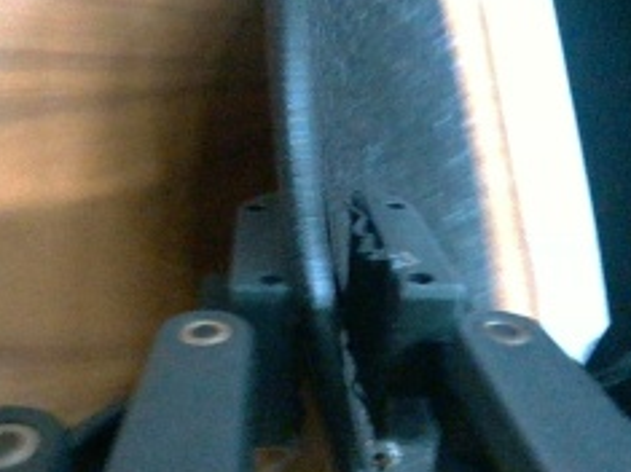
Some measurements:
Quick one: how much further out is the spot at pixel (140, 175) than the spot at pixel (248, 331)? Measure in cm. Leave out the unit.
4.3
I want the one farther from the camera, the spot at pixel (506, 199) or the spot at pixel (218, 6).
spot at pixel (506, 199)
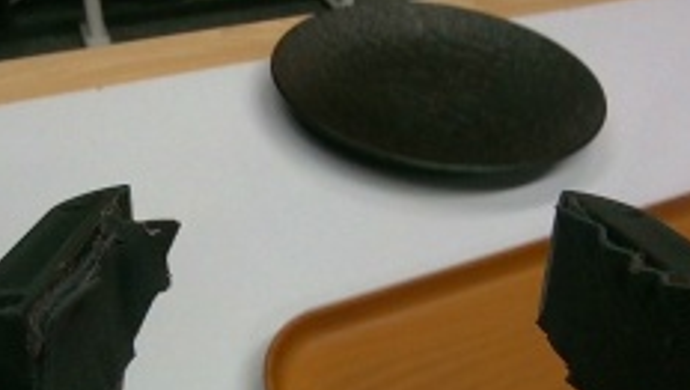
Quick one: how much further out is the spot at pixel (144, 69) than the spot at pixel (197, 308)? Measure in cm. Leave out the unit.
19.3
I want the one farther from the camera, the spot at pixel (111, 37) or the spot at pixel (78, 183).
spot at pixel (111, 37)
